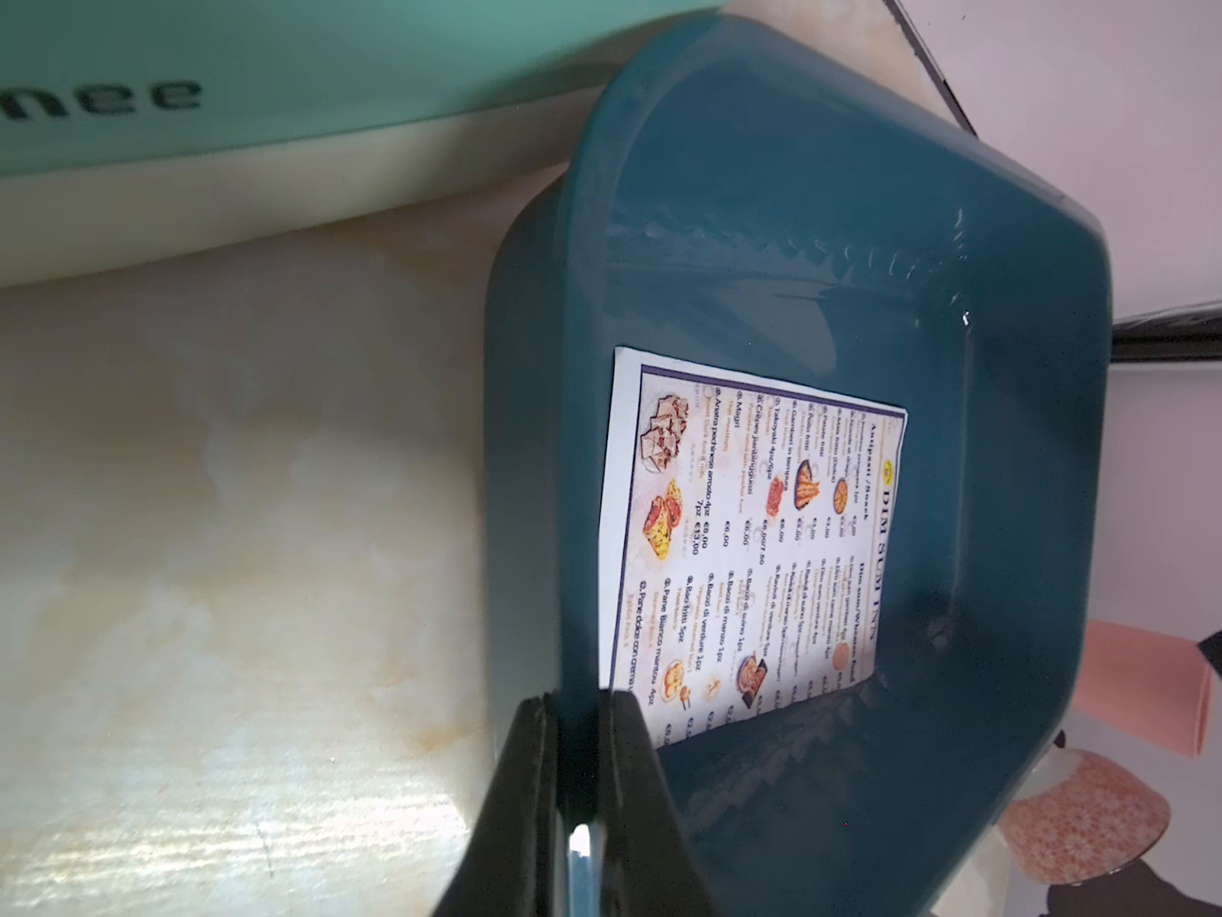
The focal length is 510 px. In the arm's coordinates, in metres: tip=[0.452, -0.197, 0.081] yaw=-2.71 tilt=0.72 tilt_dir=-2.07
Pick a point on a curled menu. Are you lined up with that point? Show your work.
Curled menu: at (748, 469)
Where the gripper would land if it went straight down: (443, 618)
Gap right in the picture ≈ 0.124 m
Gap up in the picture ≈ 0.033 m
Picture right, in the arm's axes = (cos(yaw), sin(yaw)) = (cos(-2.71), sin(-2.71)) = (-0.908, -0.418)
Picture up, in the arm's axes = (-sin(yaw), cos(yaw)) = (0.418, -0.908)
Move = gap right × picture right + gap up × picture up = 0.124 × (-0.908, -0.418) + 0.033 × (0.418, -0.908) = (-0.099, -0.082) m
New position = tip + move = (0.452, -0.197) + (-0.099, -0.082) = (0.353, -0.279) m
Length of the move = √((-0.099)² + (-0.082)²) = 0.129 m
Lined up (within 0.02 m)? 0.129 ≥ 0.02, so no
